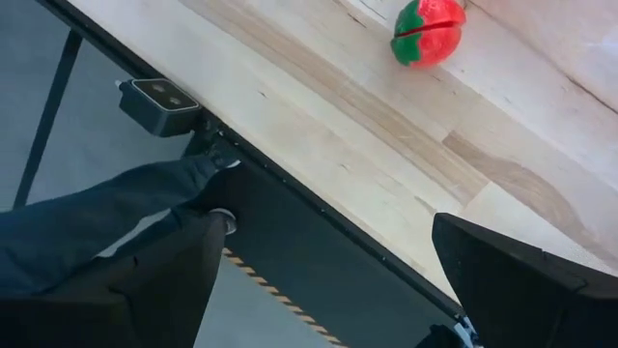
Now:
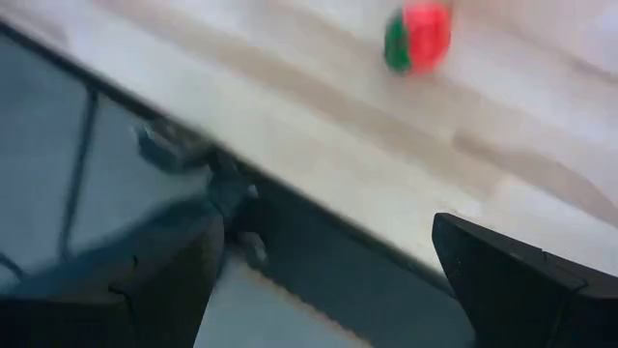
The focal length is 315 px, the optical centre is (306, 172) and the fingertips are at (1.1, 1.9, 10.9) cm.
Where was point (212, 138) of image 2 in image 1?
[200, 103]
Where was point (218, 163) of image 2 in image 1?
[203, 130]
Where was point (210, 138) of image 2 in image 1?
[197, 102]
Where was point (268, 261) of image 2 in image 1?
[236, 237]
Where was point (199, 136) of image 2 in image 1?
[187, 99]
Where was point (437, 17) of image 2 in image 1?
[453, 13]
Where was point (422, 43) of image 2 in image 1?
[433, 38]
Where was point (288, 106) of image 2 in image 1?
[285, 82]
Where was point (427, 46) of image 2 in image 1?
[437, 42]
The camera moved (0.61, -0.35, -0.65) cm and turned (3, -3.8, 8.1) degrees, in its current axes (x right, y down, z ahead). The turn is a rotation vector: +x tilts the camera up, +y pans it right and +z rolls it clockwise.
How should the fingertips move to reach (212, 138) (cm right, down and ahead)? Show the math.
In image 1: (200, 103)
Lens distortion: small
Corrected for the turn = (200, 103) rotated by (-3, 3.8, -8.1) degrees = (216, 135)
Parallax in x = 216 - 212 = 4 px, too small to triangulate
Estimated depth ~ 30.2 cm
Right of the camera = (x - centre x) * depth / focal length = (212 - 306) * 30.2 / 315 = -9.0 cm
Down from the camera = (y - centre y) * depth / focal length = (138 - 172) * 30.2 / 315 = -3.3 cm
Offset = (right, down, depth) - fingertips = (-9.0, -3.3, 30.2) - (1.1, 1.9, 10.9) = (-10.1, -5.2, 19.3) cm
Between the fingers? no
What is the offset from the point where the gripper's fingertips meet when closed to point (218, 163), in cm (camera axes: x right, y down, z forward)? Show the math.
In image 1: (203, 130)
Lens distortion: small
Corrected for the turn = (203, 130) rotated by (-3, 3.8, -8.1) degrees = (222, 160)
Parallax in x = 222 - 218 = 4 px, too small to triangulate
Estimated depth ~ 30.3 cm
Right of the camera = (x - centre x) * depth / focal length = (218 - 306) * 30.3 / 315 = -8.5 cm
Down from the camera = (y - centre y) * depth / focal length = (163 - 172) * 30.3 / 315 = -0.9 cm
Offset = (right, down, depth) - fingertips = (-8.5, -0.9, 30.3) - (1.1, 1.9, 10.9) = (-9.6, -2.8, 19.4) cm
Between the fingers? no
